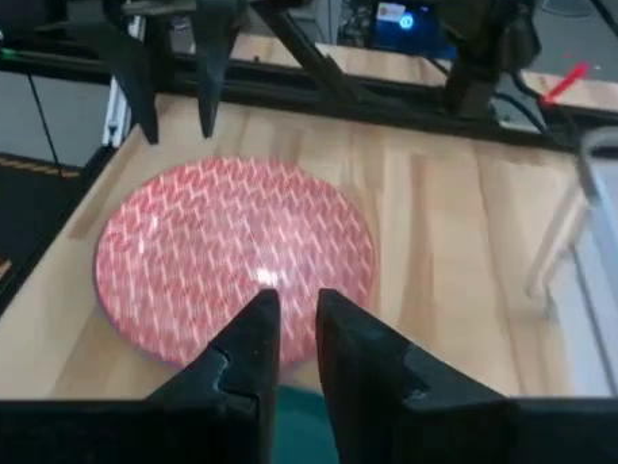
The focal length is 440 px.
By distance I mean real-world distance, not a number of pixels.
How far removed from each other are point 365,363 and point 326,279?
0.856 ft

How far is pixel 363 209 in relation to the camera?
413 millimetres

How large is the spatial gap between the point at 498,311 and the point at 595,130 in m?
0.306

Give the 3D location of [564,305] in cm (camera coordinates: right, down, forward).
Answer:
(19.8, 5.7, 36.0)

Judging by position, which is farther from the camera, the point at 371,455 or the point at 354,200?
the point at 354,200

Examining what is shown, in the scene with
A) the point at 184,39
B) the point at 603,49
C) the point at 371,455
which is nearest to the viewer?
the point at 371,455

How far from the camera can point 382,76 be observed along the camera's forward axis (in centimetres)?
59.2

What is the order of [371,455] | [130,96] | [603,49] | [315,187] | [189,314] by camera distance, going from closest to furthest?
[371,455] → [130,96] → [189,314] → [315,187] → [603,49]

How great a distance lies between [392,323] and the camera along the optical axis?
331 millimetres

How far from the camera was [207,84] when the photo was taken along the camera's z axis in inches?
10.13

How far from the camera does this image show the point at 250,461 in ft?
0.171

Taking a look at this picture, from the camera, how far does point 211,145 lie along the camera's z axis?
461mm

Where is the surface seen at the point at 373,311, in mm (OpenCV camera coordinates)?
(48, 60, 336)

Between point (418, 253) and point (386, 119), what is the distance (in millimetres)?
195

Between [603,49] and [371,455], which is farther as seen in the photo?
[603,49]

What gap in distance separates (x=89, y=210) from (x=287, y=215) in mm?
178

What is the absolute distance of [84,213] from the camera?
0.376 metres

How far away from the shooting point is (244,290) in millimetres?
323

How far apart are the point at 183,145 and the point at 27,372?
0.266 m

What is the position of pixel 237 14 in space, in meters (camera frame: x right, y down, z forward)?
(-0.042, -0.126, 0.252)

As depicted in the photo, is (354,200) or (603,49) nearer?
(354,200)

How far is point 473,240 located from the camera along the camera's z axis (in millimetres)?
399

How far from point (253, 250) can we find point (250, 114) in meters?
0.224
